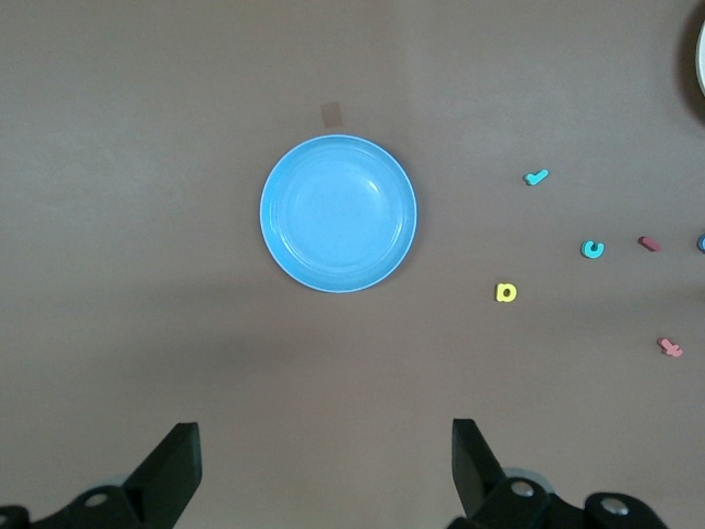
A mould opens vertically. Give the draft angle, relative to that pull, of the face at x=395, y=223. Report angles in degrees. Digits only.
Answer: 77
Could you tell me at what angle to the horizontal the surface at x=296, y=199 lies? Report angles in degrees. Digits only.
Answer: 9
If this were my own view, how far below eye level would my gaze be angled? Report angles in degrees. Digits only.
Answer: 81
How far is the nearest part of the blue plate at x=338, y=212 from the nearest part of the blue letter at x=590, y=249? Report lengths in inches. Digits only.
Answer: 9
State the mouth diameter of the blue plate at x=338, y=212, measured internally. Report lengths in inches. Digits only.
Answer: 7
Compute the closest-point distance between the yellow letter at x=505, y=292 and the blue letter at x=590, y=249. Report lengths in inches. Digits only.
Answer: 4
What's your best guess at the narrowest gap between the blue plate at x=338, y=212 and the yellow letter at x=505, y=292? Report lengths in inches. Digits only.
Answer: 5
